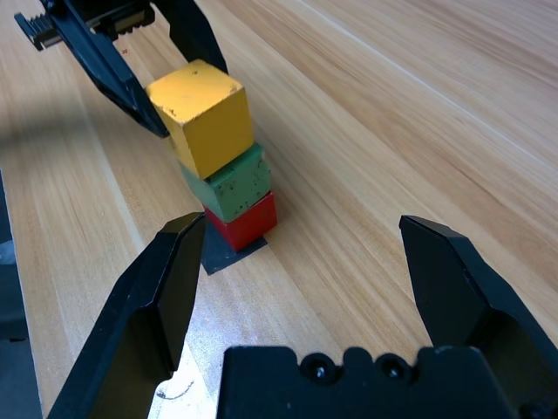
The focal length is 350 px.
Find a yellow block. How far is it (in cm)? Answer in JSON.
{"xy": [200, 104], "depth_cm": 16.7}
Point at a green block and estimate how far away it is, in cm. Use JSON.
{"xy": [241, 183], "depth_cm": 20.5}
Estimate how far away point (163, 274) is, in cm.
8.8
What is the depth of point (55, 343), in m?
0.23
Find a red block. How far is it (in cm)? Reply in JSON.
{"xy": [258, 220], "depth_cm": 24.4}
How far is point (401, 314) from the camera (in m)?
0.22
